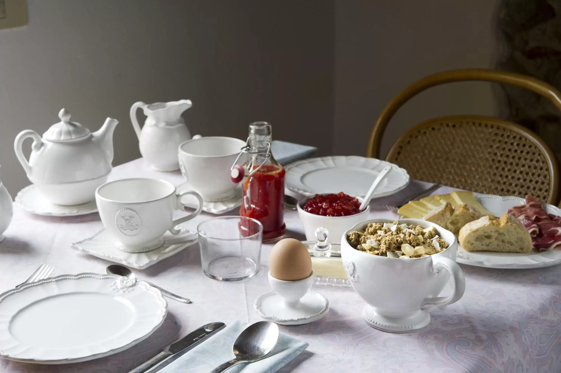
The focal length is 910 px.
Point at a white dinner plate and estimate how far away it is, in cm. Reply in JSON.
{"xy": [343, 176], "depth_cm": 156.4}
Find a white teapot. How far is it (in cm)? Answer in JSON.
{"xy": [68, 159], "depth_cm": 138.8}
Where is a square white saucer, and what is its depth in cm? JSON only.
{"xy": [134, 259], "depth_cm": 123.6}
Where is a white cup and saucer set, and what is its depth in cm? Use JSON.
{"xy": [139, 223], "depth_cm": 123.9}
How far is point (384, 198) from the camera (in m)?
1.480
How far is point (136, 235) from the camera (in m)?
1.243
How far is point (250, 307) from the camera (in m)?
1.131
